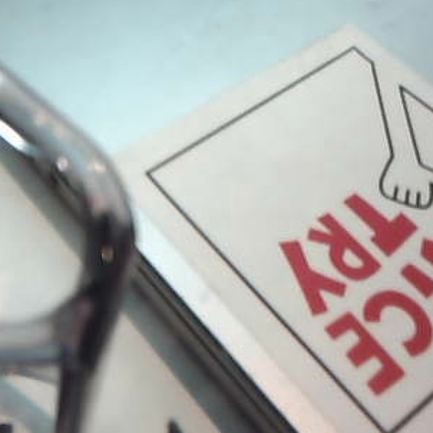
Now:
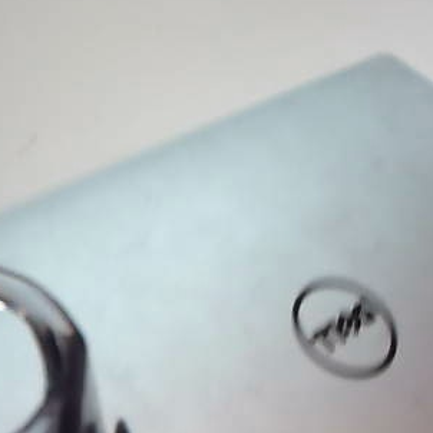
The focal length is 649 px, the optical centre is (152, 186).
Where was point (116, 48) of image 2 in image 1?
out of view
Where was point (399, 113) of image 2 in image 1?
out of view
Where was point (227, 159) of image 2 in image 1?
out of view
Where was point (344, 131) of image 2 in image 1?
out of view
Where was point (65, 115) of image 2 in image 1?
out of view
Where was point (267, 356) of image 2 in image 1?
out of view
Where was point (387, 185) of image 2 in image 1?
out of view
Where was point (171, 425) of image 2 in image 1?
out of view
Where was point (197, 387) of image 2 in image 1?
out of view
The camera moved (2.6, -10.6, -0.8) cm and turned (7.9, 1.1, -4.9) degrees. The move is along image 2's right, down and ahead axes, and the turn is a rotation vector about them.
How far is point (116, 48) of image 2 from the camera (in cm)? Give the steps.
In image 1: out of view, so can't triangulate
Estimated depth ≈ 39.4 cm
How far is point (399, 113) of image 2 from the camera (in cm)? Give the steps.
In image 1: out of view, so can't triangulate
Estimated depth ≈ 35.3 cm
